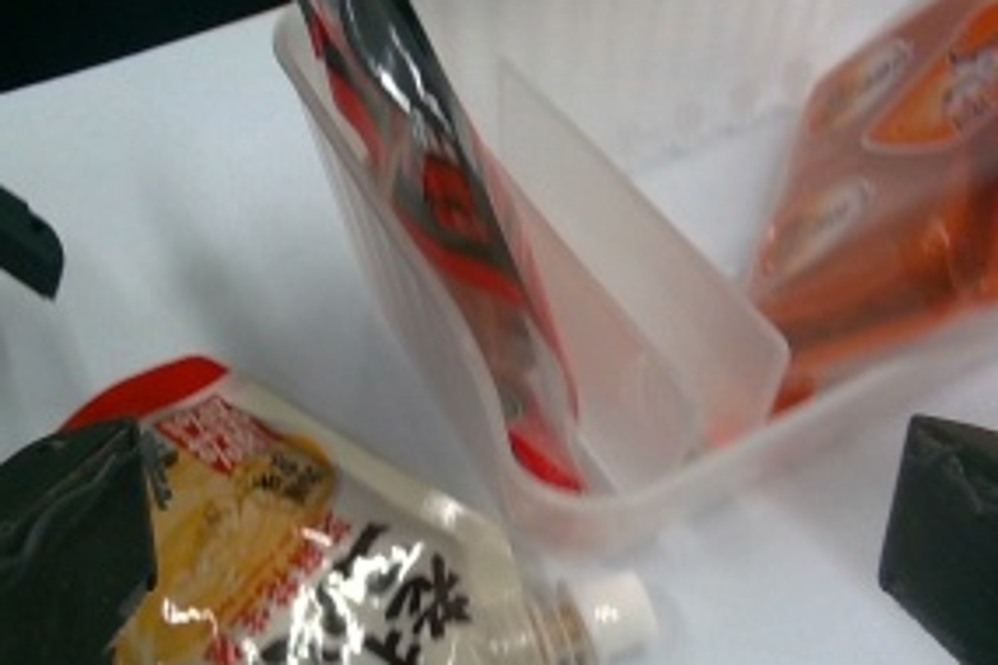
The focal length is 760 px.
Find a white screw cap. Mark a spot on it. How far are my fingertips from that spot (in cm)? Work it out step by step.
Where the fingertips would meet: pixel (510, 442), depth ≈ 11.2 cm
White screw cap: pixel (607, 600), depth ≈ 17.4 cm
Ahead = object depth − fingertip depth = 17.4 − 11.2 = 6.2 cm
Right of the fingertips ≈ 2.7 cm
Down from the fingertips ≈ 4.0 cm
Total distance = √(ahead² + right² + down²) = √(6.2² + 2.7² + 4.0²) = 7.9 cm
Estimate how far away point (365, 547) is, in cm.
18.8
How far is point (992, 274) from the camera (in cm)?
15.9
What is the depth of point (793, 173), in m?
0.240
